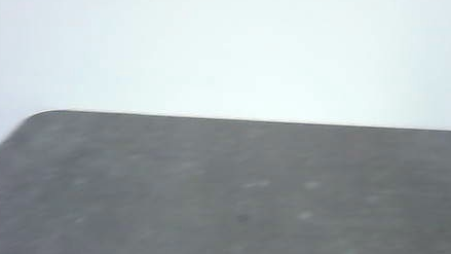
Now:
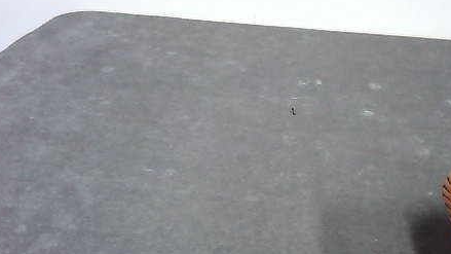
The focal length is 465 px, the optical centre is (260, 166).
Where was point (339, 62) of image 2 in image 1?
[282, 158]
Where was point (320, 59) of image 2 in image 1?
[265, 156]
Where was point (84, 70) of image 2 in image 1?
[57, 184]
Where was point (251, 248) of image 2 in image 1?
out of view
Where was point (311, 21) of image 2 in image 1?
[258, 113]
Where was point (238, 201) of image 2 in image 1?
out of view
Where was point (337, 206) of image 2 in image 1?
out of view
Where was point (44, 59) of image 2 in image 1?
[19, 172]
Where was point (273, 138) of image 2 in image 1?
[225, 249]
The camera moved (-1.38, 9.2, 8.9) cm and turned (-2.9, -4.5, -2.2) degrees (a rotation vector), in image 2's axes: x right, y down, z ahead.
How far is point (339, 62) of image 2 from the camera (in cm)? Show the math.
In image 1: (282, 158)
Lens distortion: small
With the camera's turn undone = (282, 158) rotated by (2.9, 4.5, 2.2) degrees = (320, 136)
Shift in y = 136 − 62 = 74 px
Pixels from centre = 136 − 166 = -30 px
Depth = (focal length × move down − pixels from centre × move ahead) / shift = (465 × 9.2 − (-30) × 8.9) / 74 = (4278 − (-267)) / 74 = 4545 / 74 = 61.4 cm
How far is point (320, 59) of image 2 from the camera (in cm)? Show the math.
In image 1: (265, 156)
Lens distortion: small
With the camera's turn undone = (265, 156) rotated by (2.9, 4.5, 2.2) degrees = (303, 133)
Shift in y = 133 − 59 = 74 px
Pixels from centre = 133 − 166 = -33 px
Depth = (focal length × move down − pixels from centre × move ahead) / shift = (465 × 9.2 − (-33) × 8.9) / 74 = (4278 − (-293.7)) / 74 = 4571.7 / 74 = 61.8 cm
